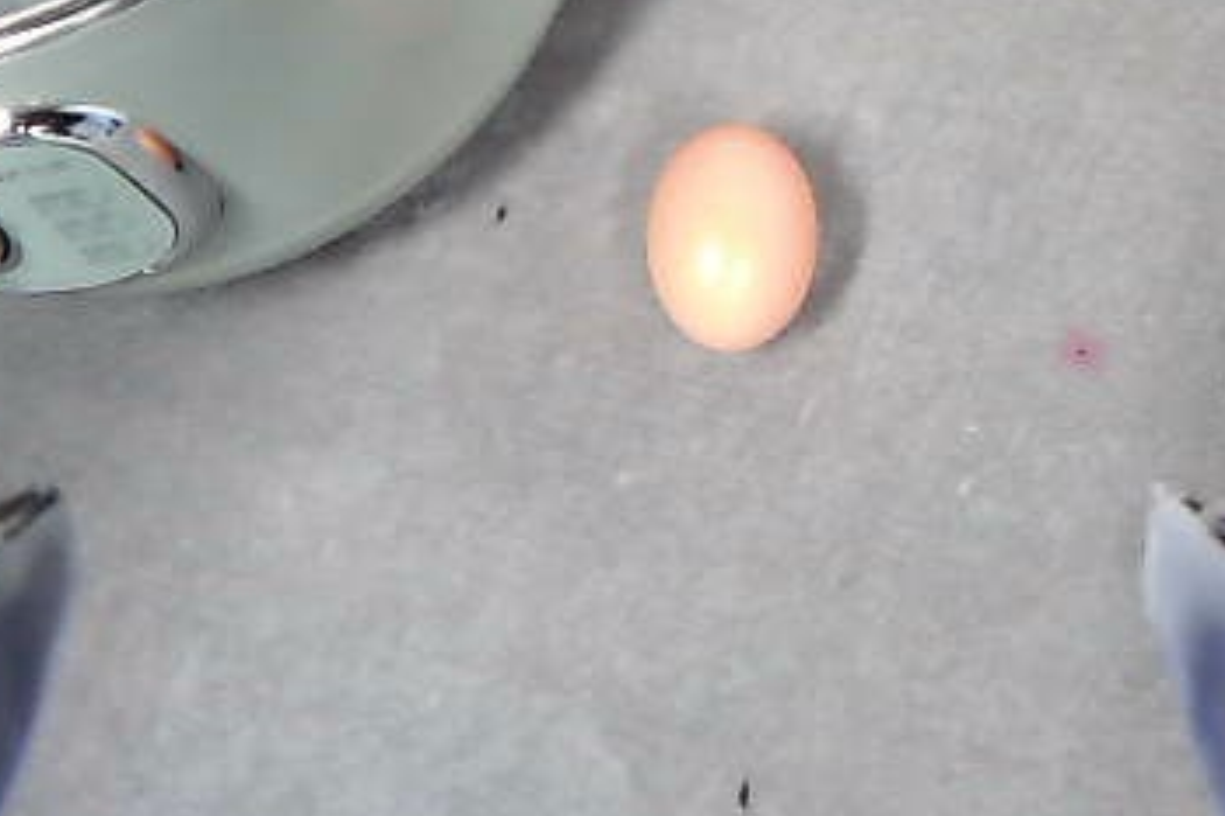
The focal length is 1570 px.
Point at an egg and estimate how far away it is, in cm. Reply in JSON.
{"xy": [733, 239], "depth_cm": 37.5}
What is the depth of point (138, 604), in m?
0.40
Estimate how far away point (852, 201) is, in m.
0.41
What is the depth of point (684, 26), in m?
0.44
